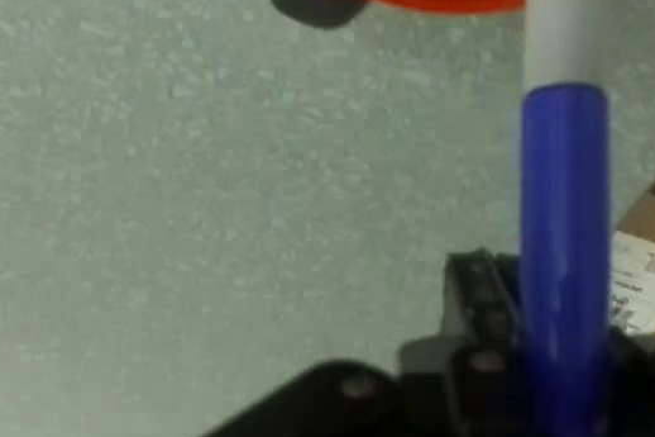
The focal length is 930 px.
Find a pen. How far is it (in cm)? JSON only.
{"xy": [562, 107], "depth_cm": 13.5}
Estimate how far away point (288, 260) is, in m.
0.362
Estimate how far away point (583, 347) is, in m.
0.130
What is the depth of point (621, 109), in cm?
29.6
